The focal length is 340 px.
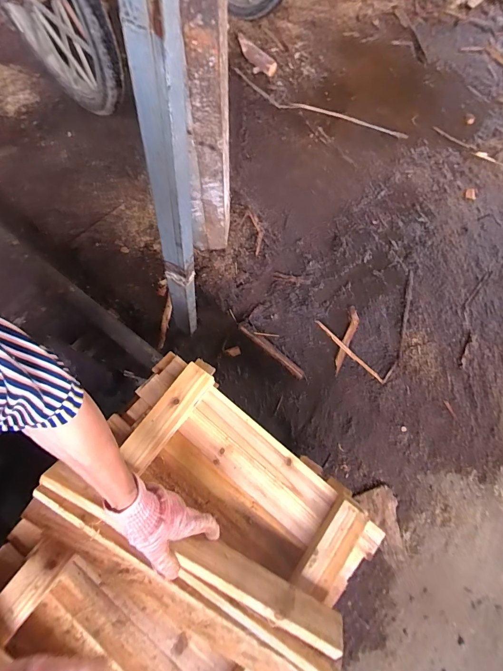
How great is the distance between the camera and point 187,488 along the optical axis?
0.602 metres

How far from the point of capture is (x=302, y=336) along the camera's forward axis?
1057mm

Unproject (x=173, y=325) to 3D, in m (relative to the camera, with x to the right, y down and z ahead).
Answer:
(-0.237, -0.031, 1.037)

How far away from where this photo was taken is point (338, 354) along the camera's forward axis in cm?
104.5

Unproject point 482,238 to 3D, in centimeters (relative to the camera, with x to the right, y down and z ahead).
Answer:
(82.3, -34.7, 121.5)

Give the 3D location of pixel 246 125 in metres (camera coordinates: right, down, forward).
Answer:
(-0.019, -0.798, 1.296)

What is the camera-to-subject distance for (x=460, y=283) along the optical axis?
1.151 meters

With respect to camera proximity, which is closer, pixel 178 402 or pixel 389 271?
pixel 178 402

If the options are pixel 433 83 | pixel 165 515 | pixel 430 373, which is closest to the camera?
pixel 165 515

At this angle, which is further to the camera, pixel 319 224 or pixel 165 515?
pixel 319 224

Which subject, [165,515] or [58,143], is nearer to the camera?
[165,515]

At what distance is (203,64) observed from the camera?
0.545 meters

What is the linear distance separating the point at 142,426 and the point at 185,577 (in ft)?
0.771

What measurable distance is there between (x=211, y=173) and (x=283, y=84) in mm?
916

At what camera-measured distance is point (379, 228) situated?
47.42 inches

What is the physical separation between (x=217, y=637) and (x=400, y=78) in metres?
1.887

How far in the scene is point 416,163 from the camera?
130.8cm

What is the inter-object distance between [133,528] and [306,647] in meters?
0.306

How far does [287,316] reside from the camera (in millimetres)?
1070

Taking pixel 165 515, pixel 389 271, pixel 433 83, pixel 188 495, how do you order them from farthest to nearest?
pixel 433 83 > pixel 389 271 > pixel 188 495 > pixel 165 515

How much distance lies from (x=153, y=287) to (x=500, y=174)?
1.365 m

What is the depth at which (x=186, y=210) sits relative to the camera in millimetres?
588

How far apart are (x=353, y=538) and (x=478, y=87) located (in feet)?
5.963
